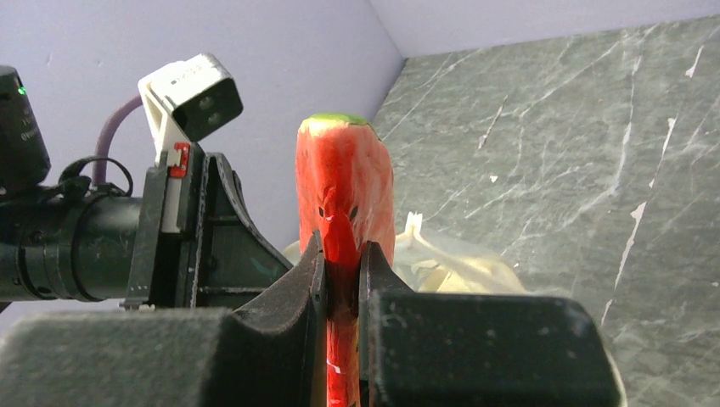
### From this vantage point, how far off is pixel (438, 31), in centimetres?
The depth is 71.6 centimetres.

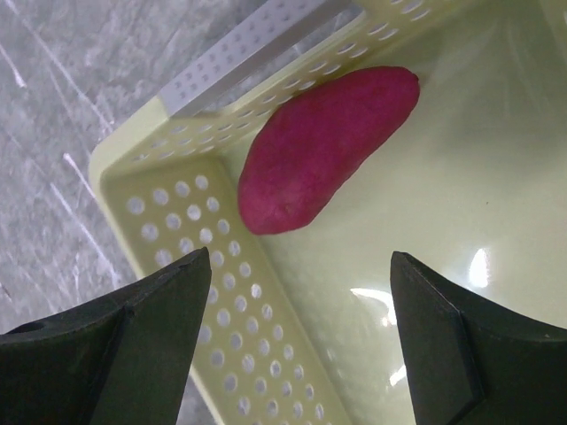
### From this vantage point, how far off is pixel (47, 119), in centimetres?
The depth is 32.5 centimetres.

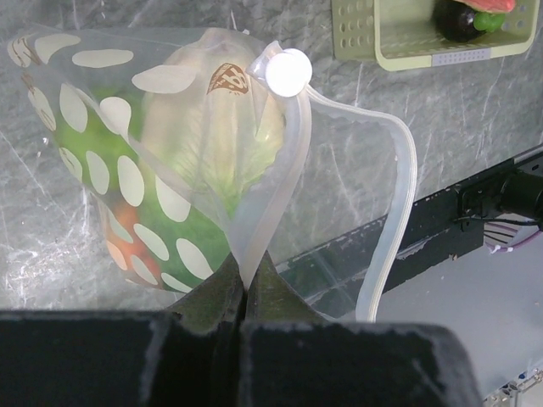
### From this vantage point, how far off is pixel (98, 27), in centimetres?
The depth is 30.3 centimetres.

